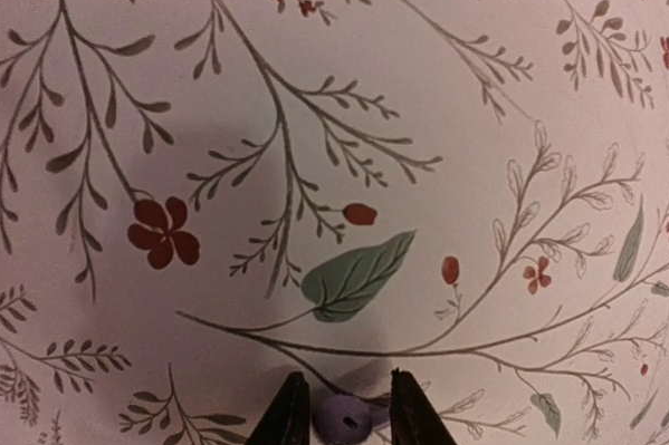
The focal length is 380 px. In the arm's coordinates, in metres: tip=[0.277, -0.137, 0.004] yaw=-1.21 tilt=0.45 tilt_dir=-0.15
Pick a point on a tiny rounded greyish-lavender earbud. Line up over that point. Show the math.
Tiny rounded greyish-lavender earbud: at (344, 422)
Going straight down, the gripper lands at: (347, 379)
Error right in the image ≈ -0.002 m
Error up in the image ≈ -0.010 m
Image right, in the arm's axes = (cos(yaw), sin(yaw)) = (cos(-1.21), sin(-1.21)) = (0.353, -0.936)
Image up, in the arm's axes = (-sin(yaw), cos(yaw)) = (0.936, 0.353)
Move = error right × image right + error up × image up = -0.002 × (0.353, -0.936) + (-0.010) × (0.936, 0.353) = (-0.010, -0.002) m
Target = tip + move = (0.277, -0.137) + (-0.010, -0.002) = (0.267, -0.139) m
Distance to move = √((-0.010)² + (-0.002)²) = 0.010 m
Lined up to begin with (within 0.02 m)? 0.010 < 0.02, so yes
